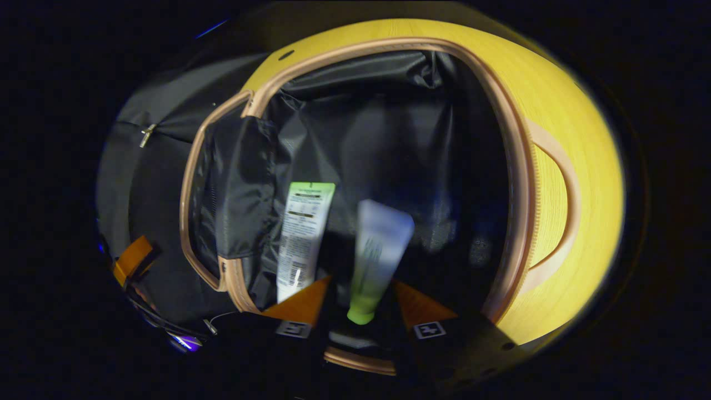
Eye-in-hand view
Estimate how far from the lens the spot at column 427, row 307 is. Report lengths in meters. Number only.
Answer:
0.089
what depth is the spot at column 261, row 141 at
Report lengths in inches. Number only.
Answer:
7.4
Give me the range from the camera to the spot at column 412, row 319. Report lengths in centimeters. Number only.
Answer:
7.8
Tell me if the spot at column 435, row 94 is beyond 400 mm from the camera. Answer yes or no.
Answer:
no
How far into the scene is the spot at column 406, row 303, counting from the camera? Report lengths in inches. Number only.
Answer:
3.9
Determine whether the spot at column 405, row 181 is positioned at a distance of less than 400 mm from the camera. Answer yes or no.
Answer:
yes
